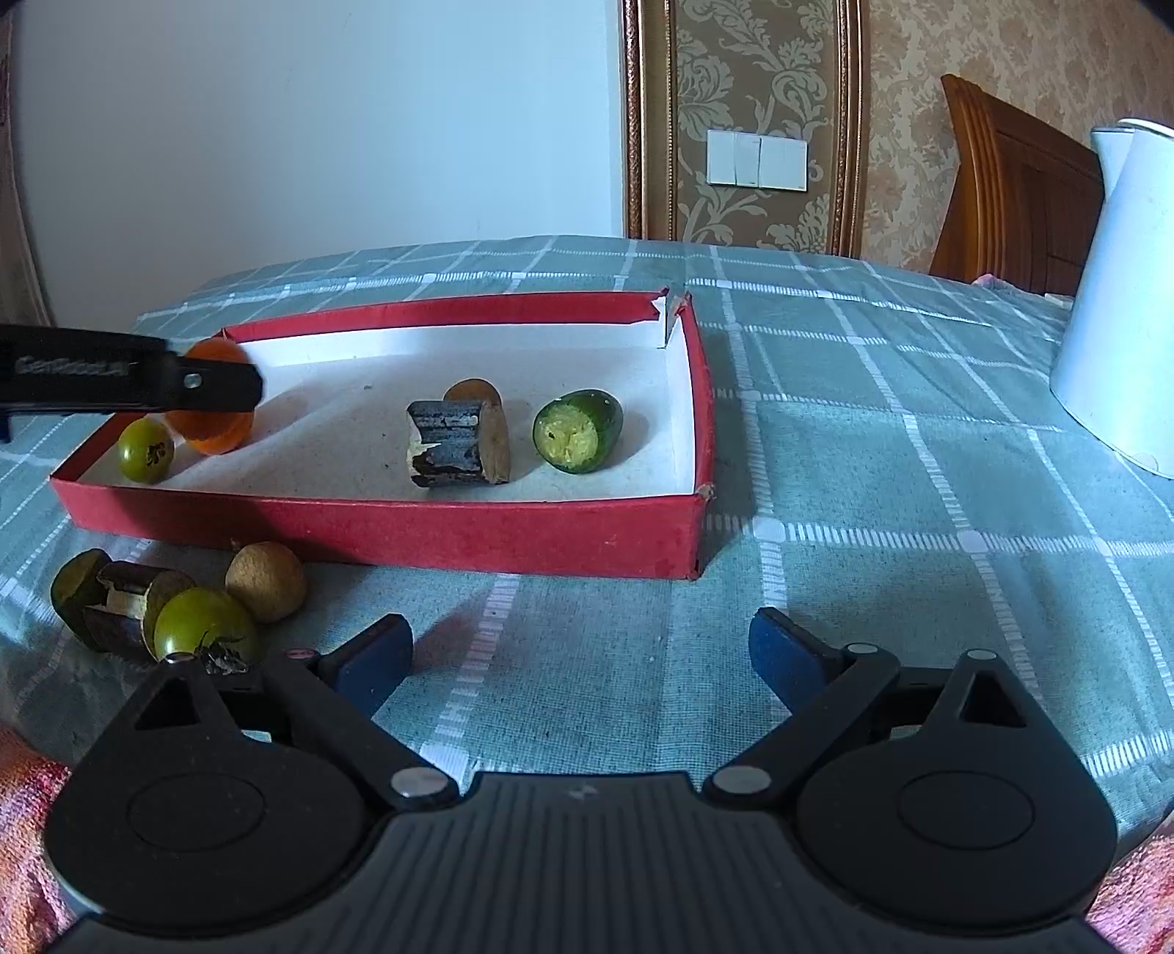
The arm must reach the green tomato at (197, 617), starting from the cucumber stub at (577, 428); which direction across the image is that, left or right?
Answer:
left
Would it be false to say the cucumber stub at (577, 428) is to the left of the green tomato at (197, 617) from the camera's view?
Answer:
yes
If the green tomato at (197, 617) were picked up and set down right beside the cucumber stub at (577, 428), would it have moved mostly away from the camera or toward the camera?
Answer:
away from the camera
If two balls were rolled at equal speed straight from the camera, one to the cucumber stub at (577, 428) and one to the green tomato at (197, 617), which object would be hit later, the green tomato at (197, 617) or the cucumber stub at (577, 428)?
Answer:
the cucumber stub
